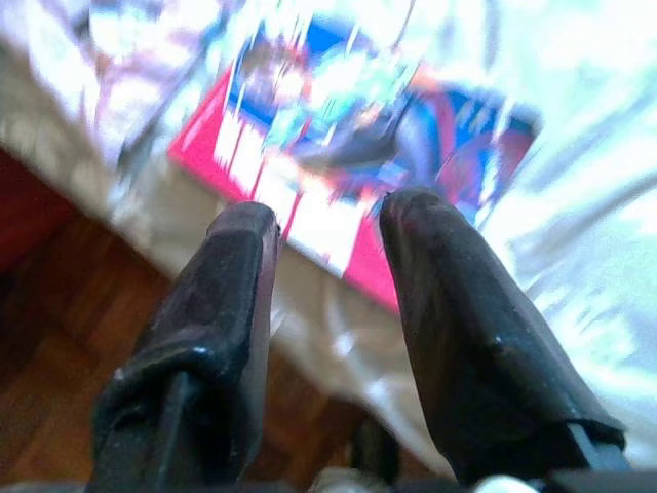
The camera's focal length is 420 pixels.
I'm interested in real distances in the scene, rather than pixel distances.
Prompt: Give an estimate of the distance between pixel (634, 227) and pixel (144, 89).
Response: 355 mm

Prompt: What distance separates pixel (131, 32) from the camera?
Response: 320 mm

Prompt: Could you figure out which of pixel (630, 78) and pixel (144, 89) is farther away?
Response: pixel (144, 89)

Prompt: Could you check which is nearer to the camera, pixel (477, 205) or pixel (180, 78)?
Response: pixel (477, 205)

